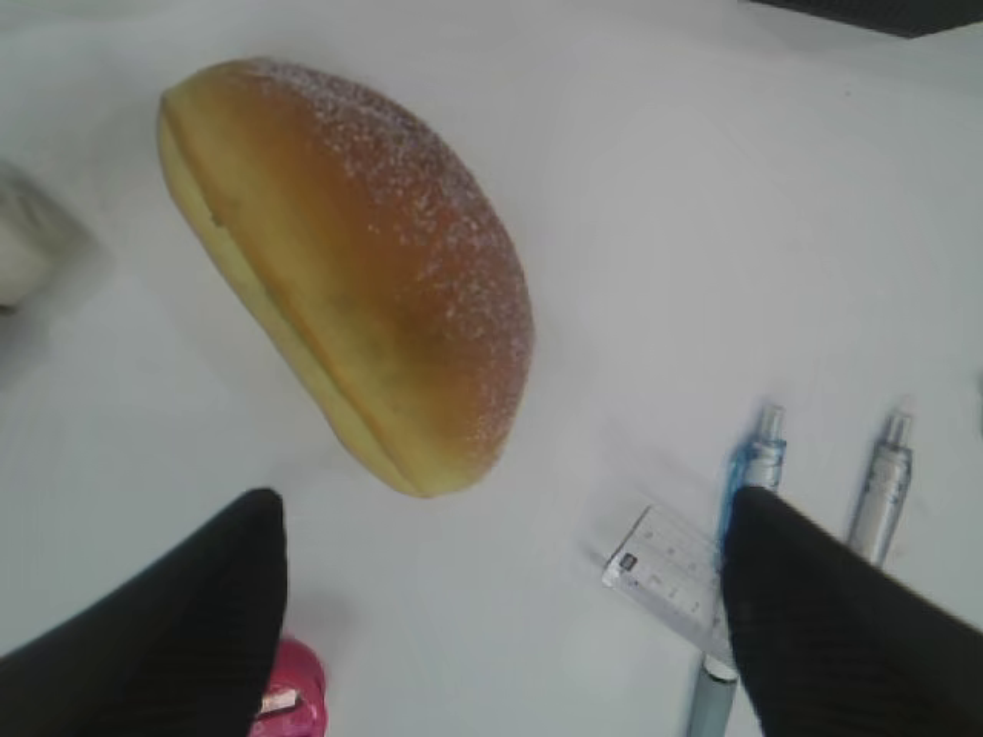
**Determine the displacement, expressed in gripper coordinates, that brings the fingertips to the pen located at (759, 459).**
Go 0.085 m right, 0.052 m down and 0.119 m forward.

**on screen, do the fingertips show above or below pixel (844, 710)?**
In the image, the fingertips are above pixel (844, 710).

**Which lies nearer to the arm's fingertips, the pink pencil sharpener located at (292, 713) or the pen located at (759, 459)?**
The pink pencil sharpener is nearer.

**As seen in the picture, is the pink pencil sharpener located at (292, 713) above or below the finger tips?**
In the picture, the pink pencil sharpener located at (292, 713) is below the finger tips.

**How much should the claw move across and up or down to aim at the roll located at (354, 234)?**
Correction is 0.031 m left and 0.039 m up.

